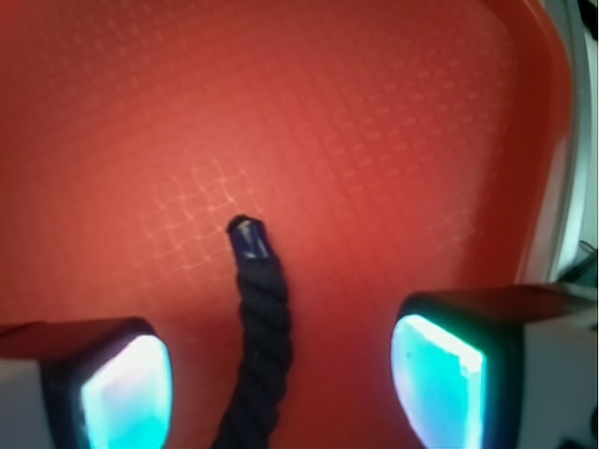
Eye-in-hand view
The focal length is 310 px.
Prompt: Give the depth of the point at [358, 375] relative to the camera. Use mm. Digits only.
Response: 113

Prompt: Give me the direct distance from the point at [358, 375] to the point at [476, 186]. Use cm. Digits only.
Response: 8.9

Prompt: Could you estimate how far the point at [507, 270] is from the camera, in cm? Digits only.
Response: 11.1

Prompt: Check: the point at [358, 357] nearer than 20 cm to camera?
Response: yep

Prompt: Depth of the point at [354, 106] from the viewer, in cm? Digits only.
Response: 12.6

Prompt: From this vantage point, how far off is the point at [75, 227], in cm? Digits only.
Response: 11.7

